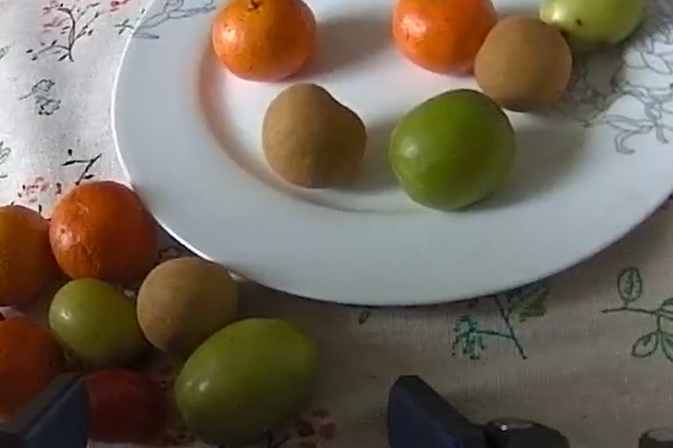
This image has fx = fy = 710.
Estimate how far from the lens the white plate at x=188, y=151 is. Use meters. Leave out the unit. 0.221
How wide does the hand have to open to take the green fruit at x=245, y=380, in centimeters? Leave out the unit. 3.6
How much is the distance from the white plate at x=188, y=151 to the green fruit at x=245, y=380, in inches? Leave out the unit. 3.4
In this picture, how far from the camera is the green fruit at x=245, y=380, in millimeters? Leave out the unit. 158
